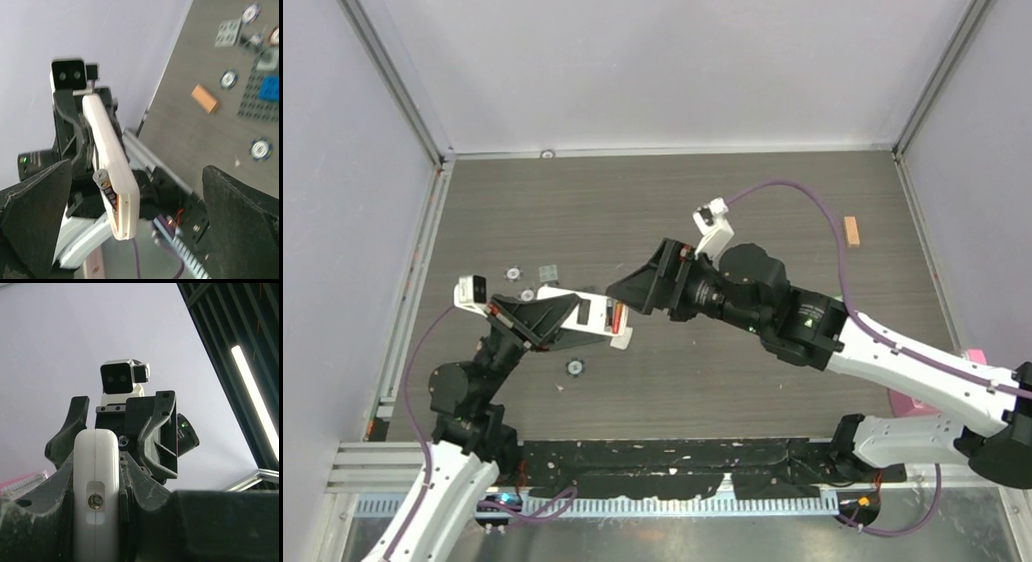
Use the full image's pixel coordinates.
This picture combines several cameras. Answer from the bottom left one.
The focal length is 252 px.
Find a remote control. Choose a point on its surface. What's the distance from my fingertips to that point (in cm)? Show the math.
Where the fingertips would meet: at (100, 454), depth ≈ 14.9 cm
Remote control: at (95, 475), depth ≈ 8.7 cm
Ahead = object depth − fingertip depth = 8.7 − 14.9 = -6.2 cm
Right of the fingertips ≈ -0.1 cm
Down from the fingertips ≈ 0.0 cm
Straight-line distance = √(ahead² + right² + down²) = √((-6.2)² + (-0.1)² + 0.0²) = 6.2 cm
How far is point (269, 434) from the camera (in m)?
2.34
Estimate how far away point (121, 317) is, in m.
0.93
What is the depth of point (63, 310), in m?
0.90
